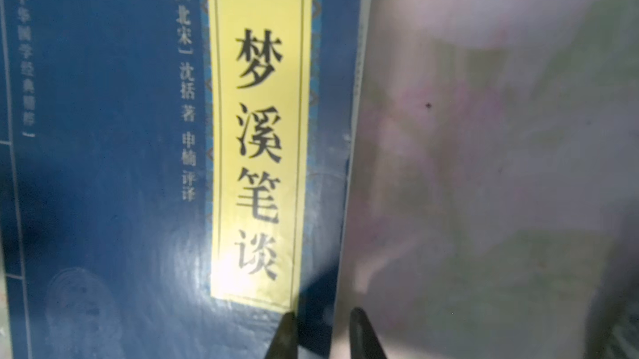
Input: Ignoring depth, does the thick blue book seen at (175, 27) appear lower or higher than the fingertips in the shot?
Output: higher
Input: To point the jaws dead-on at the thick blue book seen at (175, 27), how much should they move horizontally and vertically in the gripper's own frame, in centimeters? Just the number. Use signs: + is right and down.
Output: [-4.4, -7.8]
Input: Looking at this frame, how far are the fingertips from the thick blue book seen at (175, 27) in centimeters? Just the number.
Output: 9.3
